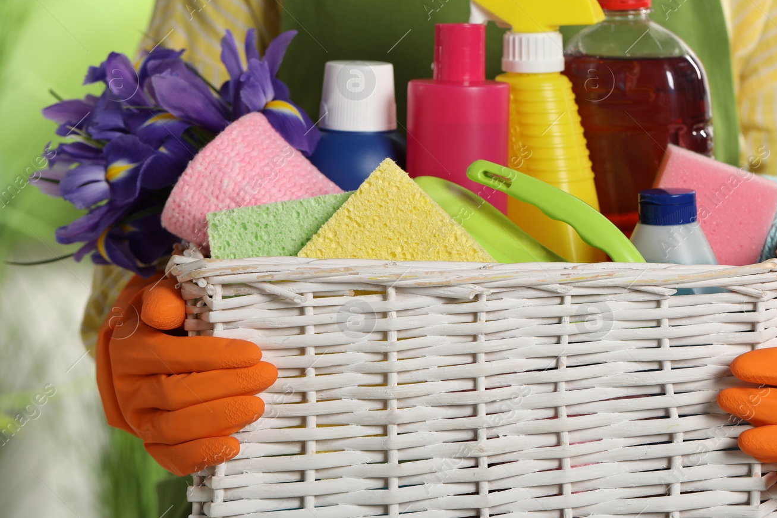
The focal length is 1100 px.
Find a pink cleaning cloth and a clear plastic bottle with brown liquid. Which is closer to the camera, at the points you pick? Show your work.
Pink cleaning cloth: at (240, 178), depth ≈ 61.5 cm
Clear plastic bottle with brown liquid: at (634, 94), depth ≈ 69.1 cm
Depths: 61.5 < 69.1
Answer: pink cleaning cloth
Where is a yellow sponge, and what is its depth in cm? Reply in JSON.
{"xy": [393, 224], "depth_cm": 57.8}
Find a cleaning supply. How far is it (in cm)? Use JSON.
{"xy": [535, 80], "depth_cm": 66.4}
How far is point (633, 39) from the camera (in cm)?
70.4
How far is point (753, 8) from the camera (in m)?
0.886
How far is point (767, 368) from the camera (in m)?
0.581
